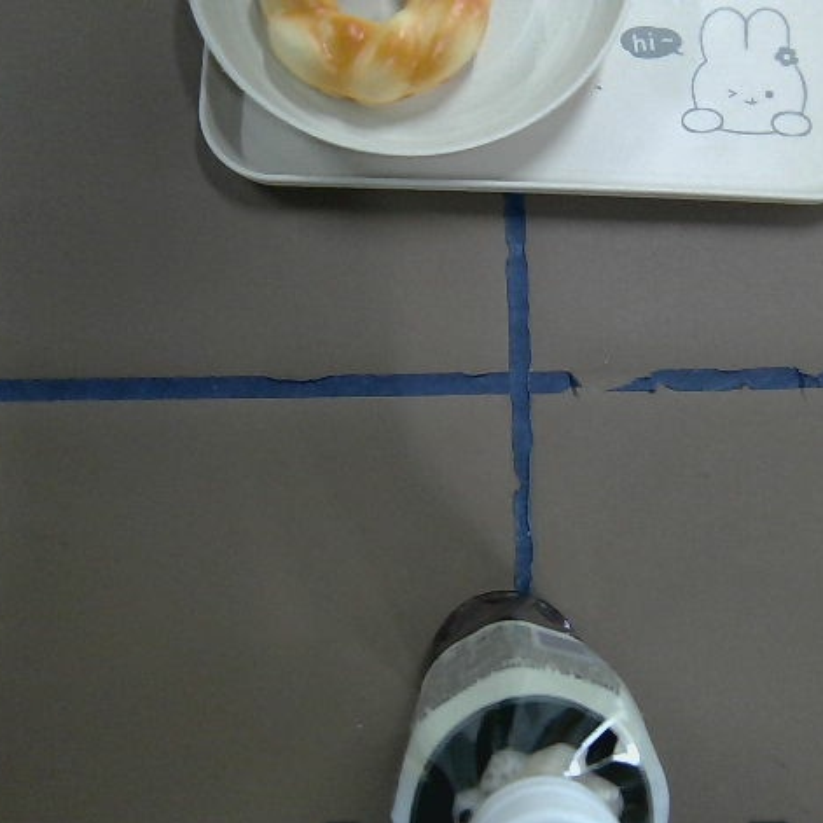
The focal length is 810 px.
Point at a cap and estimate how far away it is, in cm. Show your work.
Pixel: (533, 808)
Endpoints: (479, 808), (607, 808)
Size in the image = 607 - 479 = 128 px
True size ≈ 2.4 cm
Depth = focal length × true size / size in the image = 810 × 2.4 / 128 = 15.2 cm
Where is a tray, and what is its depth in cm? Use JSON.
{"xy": [677, 117], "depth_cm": 37.4}
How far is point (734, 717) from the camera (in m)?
0.346
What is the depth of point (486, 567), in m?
0.351
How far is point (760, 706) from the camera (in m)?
0.346
